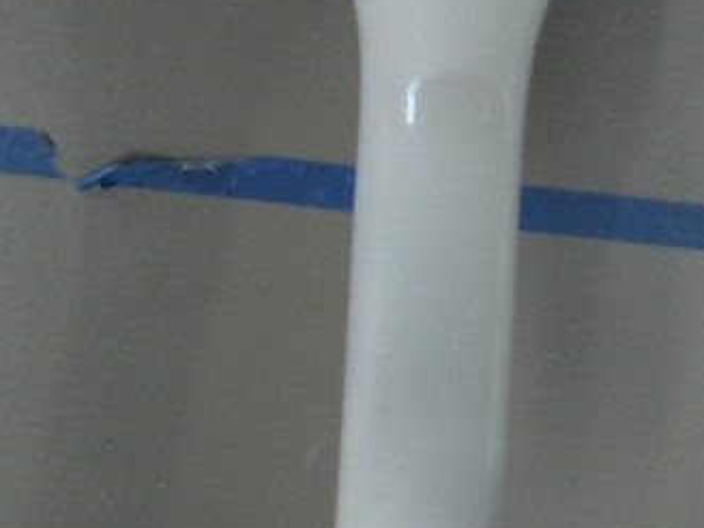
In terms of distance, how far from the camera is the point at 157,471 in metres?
0.225

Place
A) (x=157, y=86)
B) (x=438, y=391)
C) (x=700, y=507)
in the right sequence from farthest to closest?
(x=700, y=507) > (x=157, y=86) > (x=438, y=391)

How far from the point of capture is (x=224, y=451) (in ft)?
0.733

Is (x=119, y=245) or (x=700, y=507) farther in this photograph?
(x=700, y=507)

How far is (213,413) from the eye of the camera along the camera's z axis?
0.219 metres

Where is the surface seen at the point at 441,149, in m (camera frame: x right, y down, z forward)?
(0.012, -0.015, 0.134)

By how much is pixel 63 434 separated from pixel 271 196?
0.240 ft

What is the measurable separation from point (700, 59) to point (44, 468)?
16.3 centimetres

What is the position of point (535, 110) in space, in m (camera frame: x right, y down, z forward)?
(0.035, -0.030, 0.195)

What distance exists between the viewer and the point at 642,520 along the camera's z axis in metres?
0.238

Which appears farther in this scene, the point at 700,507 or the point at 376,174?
the point at 700,507

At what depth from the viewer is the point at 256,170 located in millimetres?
197

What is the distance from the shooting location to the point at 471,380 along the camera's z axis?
0.134 metres

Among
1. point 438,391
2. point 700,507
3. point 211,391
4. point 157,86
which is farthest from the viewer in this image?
point 700,507

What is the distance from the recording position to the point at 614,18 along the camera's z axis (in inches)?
7.39

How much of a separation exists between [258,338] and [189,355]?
15 millimetres

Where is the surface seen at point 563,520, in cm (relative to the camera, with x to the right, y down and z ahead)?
(4.8, 5.9, 23.7)

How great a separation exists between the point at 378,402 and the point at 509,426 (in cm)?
9.8

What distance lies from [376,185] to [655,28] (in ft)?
0.270

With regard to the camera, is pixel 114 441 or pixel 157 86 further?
pixel 114 441

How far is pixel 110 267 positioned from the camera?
20.3cm

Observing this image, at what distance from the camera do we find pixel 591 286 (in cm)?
21.2

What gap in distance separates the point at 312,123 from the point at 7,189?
62mm
